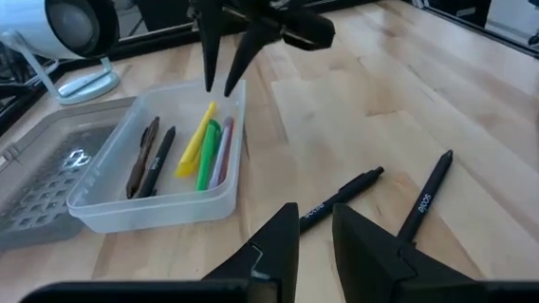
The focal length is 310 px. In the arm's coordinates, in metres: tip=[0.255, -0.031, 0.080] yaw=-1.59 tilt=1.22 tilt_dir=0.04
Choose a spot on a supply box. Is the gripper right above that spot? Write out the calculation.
Supply box: at (123, 210)
Where the gripper would land: below the picture
Error right in the picture ≈ -0.157 m
Error up in the picture ≈ 0.091 m
Picture right, in the arm's axes = (cos(yaw), sin(yaw)) = (cos(-1.59), sin(-1.59)) = (-0.019, -1.000)
Picture up, in the arm's axes = (-sin(yaw), cos(yaw)) = (1.000, -0.019)
Move = error right * picture right + error up * picture up = -0.157 * (-0.019, -1.000) + 0.091 * (1.000, -0.019) = (0.094, 0.155) m
Goal = tip + move = (0.255, -0.031) + (0.094, 0.155) = (0.349, 0.124) m
Distance to move = sqrt(0.094^2 + 0.155^2) = 0.181 m
Lined up (within 0.02 m)? 0.181 >= 0.02, so no
